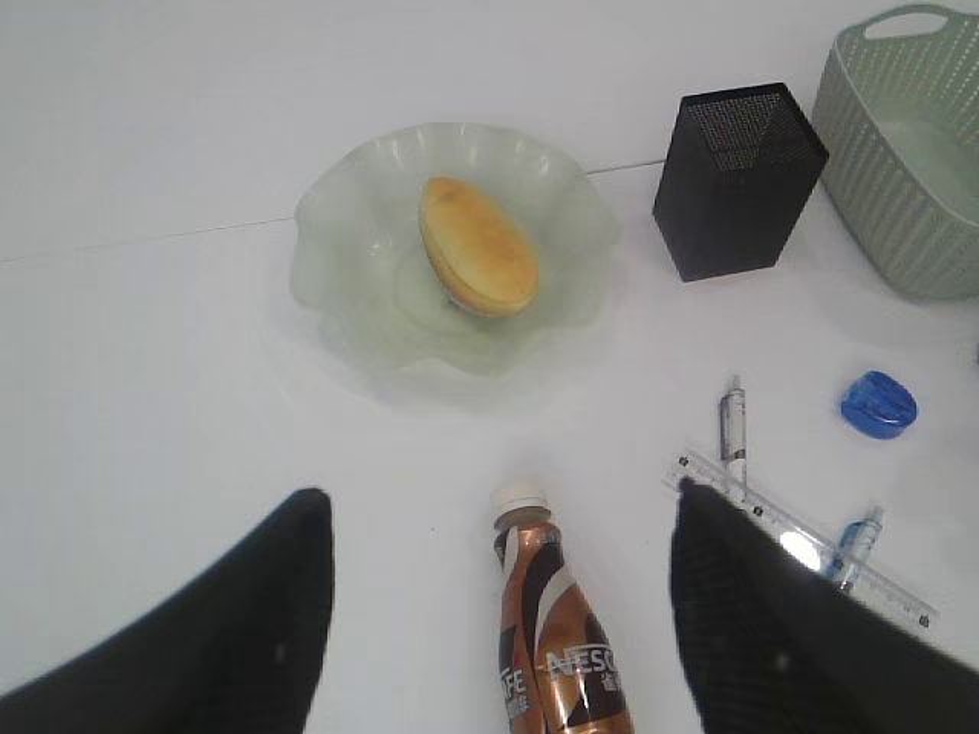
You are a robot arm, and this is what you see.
For the bottle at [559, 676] to line up with the gripper, a person would need to move it in this view to the left.
Vertical direction in the photo, the white cap at [517, 493] to the bread: up.
The way the white cap at [517, 493] must go, vertically in the frame, to land at the bottle is down.
Side of the gripper the white cap at [517, 493] is on (as seen in the image): right
